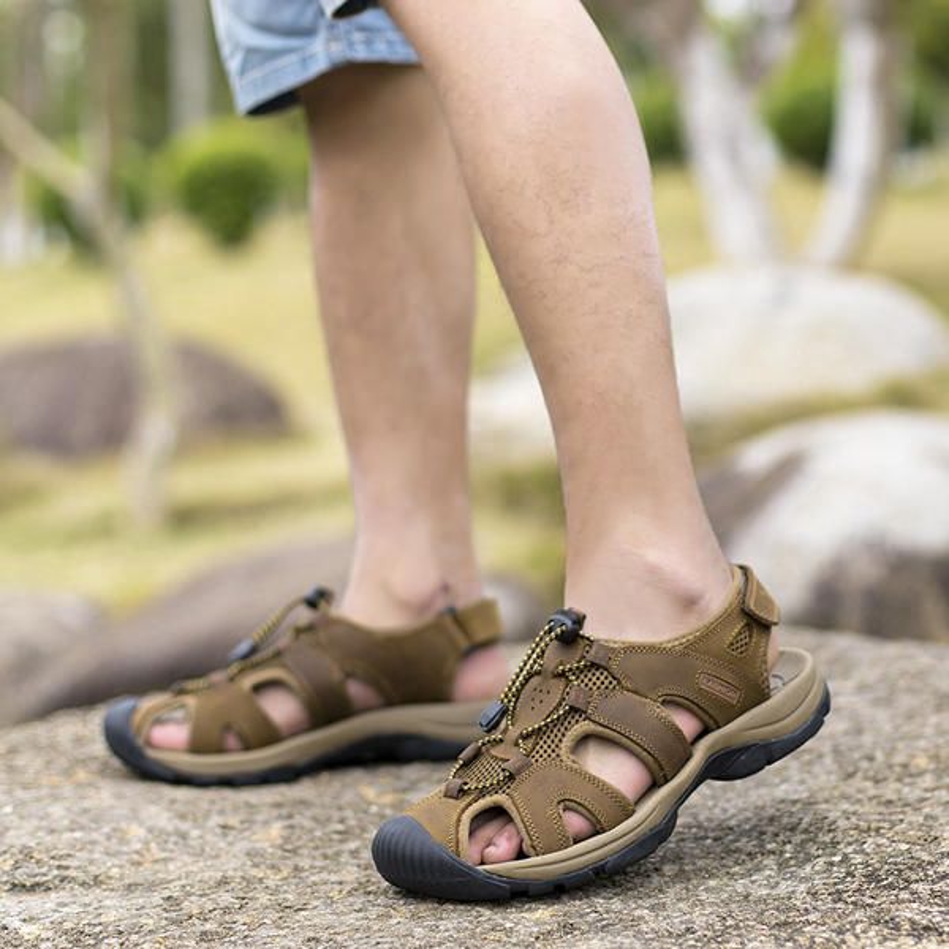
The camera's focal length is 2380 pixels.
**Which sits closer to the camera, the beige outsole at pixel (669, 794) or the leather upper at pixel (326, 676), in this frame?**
beige outsole

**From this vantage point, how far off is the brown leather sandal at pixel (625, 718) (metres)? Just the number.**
1.32

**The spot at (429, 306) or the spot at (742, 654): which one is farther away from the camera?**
spot at (429, 306)

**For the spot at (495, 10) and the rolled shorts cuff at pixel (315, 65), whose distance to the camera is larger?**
rolled shorts cuff at pixel (315, 65)

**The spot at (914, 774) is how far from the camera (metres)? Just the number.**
1.48

